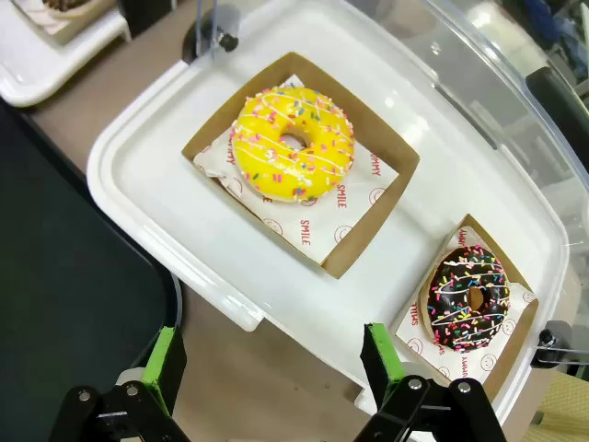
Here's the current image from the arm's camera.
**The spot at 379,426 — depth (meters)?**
0.08 m

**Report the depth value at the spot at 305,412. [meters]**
0.23 m

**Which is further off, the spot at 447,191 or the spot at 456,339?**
the spot at 447,191

